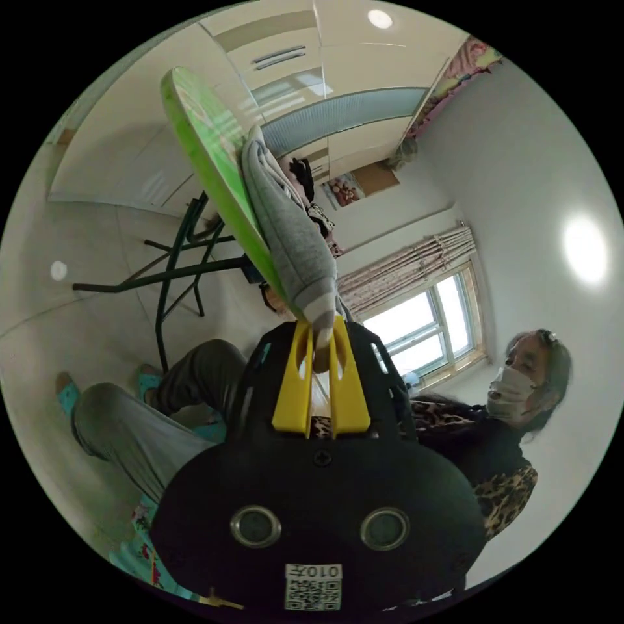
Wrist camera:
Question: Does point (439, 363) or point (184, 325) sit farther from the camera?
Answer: point (439, 363)

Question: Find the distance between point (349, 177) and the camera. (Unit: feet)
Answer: 7.2 feet

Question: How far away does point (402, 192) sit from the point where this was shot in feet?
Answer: 7.1 feet

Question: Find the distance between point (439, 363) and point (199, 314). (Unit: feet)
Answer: 12.3 feet

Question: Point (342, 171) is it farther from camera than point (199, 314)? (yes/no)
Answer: yes

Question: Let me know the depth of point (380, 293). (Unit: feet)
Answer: 7.9 feet

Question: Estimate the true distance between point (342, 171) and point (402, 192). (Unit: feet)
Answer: 3.2 feet

